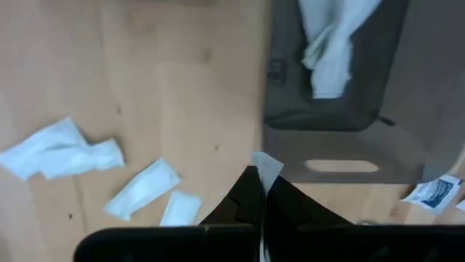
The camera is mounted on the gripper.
Please report the distance between the lens and the white packet at (433, 193). -> 10.5 in
I'm curious how wide the narrow white strip wrapper at (155, 180) is. -> 1.2 in
Measure the straight-line distance from the white packet at (433, 193) to the narrow white strip wrapper at (155, 180). -> 12.3 in
From this vantage point, how far off is the narrow white strip wrapper at (155, 180)? -> 9.8 in
